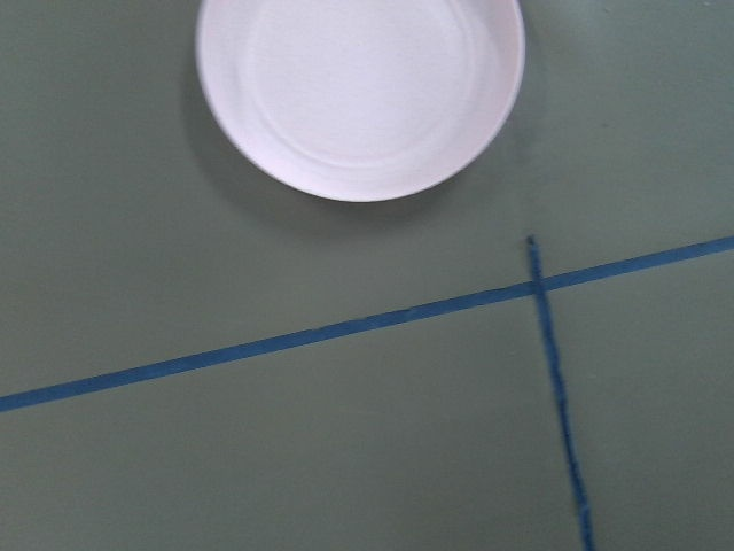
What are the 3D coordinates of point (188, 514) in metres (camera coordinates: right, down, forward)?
(-0.124, 0.164, 0.370)

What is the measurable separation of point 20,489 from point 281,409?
0.184m

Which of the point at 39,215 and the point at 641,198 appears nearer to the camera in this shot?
the point at 39,215

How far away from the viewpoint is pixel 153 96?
0.386 metres

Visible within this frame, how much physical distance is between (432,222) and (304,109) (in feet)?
0.409

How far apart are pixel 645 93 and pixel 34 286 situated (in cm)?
47.7

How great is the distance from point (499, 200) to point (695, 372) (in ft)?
0.654

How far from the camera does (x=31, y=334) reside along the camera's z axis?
0.369 meters

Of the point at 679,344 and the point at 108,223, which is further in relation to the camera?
the point at 679,344

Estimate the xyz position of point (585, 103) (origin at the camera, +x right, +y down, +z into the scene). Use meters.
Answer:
(0.169, -0.136, 0.414)

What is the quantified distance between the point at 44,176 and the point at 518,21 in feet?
1.175

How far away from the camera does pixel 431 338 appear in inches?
15.41

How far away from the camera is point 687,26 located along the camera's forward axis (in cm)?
42.6

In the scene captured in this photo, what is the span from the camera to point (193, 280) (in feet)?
1.248

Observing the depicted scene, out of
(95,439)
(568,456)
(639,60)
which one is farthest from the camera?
(639,60)

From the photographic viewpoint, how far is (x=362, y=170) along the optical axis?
384 millimetres

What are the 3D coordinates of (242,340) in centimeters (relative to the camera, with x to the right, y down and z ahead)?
(-8.9, 4.4, 38.1)

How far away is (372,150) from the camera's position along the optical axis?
389mm

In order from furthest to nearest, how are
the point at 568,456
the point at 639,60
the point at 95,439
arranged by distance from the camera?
the point at 639,60 > the point at 568,456 > the point at 95,439

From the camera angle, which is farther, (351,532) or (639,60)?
(639,60)

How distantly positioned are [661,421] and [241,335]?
319 mm

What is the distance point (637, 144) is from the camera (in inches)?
16.32

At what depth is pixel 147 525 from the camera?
36.7 centimetres
